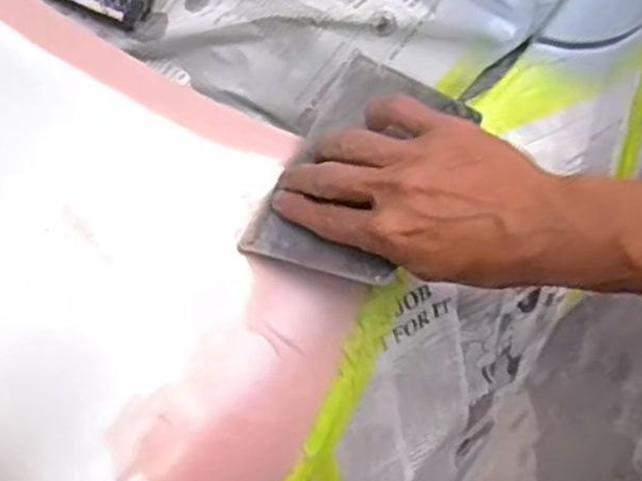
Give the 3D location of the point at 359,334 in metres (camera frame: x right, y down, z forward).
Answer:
(0.021, 0.059, 0.499)

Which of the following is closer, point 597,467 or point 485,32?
point 485,32

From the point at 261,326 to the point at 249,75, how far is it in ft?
0.669

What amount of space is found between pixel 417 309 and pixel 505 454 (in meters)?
1.380

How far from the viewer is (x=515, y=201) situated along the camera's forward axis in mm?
411

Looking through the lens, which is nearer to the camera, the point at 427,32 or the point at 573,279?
the point at 573,279

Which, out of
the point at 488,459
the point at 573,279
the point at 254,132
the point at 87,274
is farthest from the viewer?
the point at 488,459

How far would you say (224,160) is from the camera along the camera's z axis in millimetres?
506

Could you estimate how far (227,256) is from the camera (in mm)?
485

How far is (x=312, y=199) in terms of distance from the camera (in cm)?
45.4

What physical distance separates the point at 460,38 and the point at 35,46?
297 millimetres

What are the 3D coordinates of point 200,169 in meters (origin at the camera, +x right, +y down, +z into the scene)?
(-0.082, -0.048, 0.503)

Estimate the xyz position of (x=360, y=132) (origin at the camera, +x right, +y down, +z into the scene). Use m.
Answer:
(0.020, -0.061, 0.442)

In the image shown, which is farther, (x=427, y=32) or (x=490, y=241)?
(x=427, y=32)

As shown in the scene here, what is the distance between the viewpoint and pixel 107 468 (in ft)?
1.423

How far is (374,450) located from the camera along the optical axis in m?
0.539

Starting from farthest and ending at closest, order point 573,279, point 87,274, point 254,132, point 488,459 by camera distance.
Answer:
point 488,459
point 254,132
point 87,274
point 573,279

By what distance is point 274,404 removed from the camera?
47.9cm

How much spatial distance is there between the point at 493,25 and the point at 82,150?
0.289 m

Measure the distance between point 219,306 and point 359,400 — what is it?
114 millimetres

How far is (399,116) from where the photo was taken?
1.429 ft

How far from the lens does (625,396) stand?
1.830 meters

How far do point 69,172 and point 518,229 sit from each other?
279 millimetres
